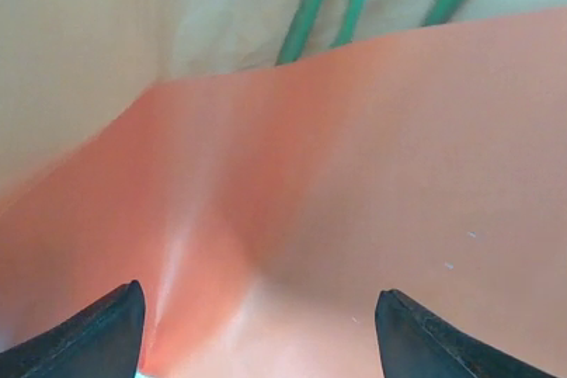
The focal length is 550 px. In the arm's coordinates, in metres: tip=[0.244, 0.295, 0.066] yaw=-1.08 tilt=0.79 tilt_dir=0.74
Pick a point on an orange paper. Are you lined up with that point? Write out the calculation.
Orange paper: at (476, 167)
Where the gripper would land if lowered straight down: (299, 265)
Error right in the picture ≈ 0.061 m
Error up in the picture ≈ 0.036 m
Picture right, in the arm's axes = (cos(yaw), sin(yaw)) = (cos(-1.08), sin(-1.08)) = (0.471, -0.882)
Picture up, in the arm's axes = (-sin(yaw), cos(yaw)) = (0.882, 0.471)
Move = error right × picture right + error up × picture up = 0.061 × (0.471, -0.882) + 0.036 × (0.882, 0.471) = (0.060, -0.037) m
Goal = tip + move = (0.244, 0.295) + (0.060, -0.037) = (0.304, 0.258) m
Length of the move = √(0.060² + (-0.037)²) = 0.070 m
Lined up (within 0.02 m)? 0.070 ≥ 0.02, so no
